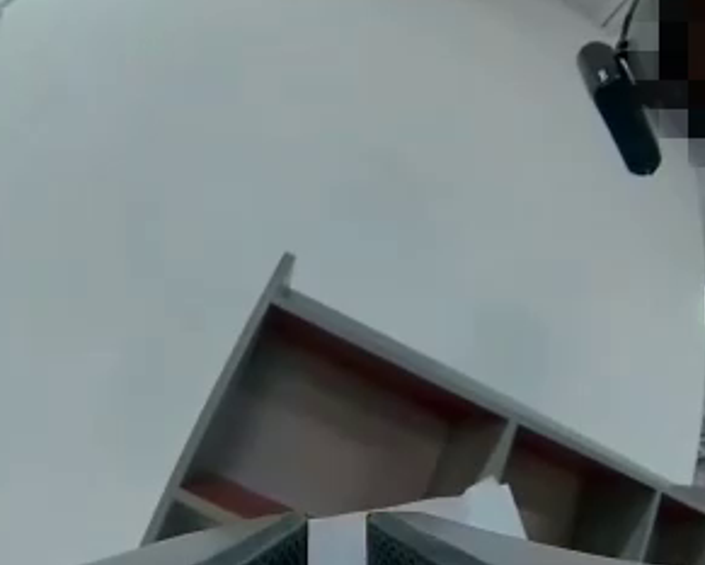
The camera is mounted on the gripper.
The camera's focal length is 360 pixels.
Q: Can you tell if the point at (500, 117) is closer to the camera than the point at (628, 381)? True or false?
A: false
Q: Tell me how far into the scene the point at (514, 158) sits, measured from the camera.
A: 72.1 centimeters
Q: From this vantage point, how far off is the point at (434, 495)?
A: 43.5 centimeters
Q: How far is the point at (432, 294) from where the picture was taken?
A: 56.3 centimeters
Q: Let me know the depth of the point at (253, 71).
A: 64.2 centimeters
Q: How far does the camera sit from the point at (207, 13)?
A: 68.1 centimeters
Q: In three-dimensional space, how far apart are the point at (434, 495) and the point at (628, 381)?
A: 48.0 centimeters
